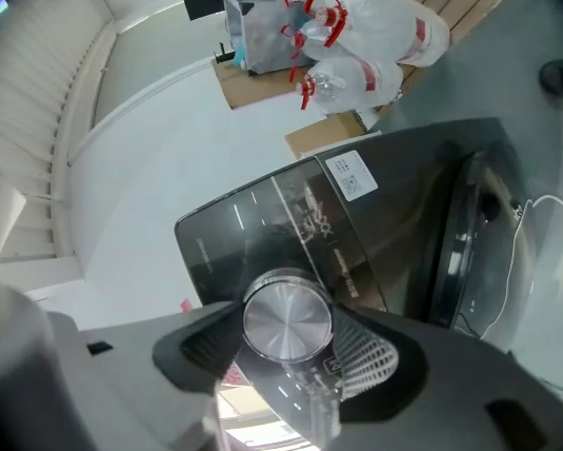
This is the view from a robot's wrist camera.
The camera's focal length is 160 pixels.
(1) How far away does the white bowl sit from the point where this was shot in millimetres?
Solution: The camera can't see the white bowl from here.
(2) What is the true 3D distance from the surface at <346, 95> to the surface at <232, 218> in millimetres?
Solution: Around 729 millimetres.
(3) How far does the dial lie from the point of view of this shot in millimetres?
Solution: Around 91 millimetres.
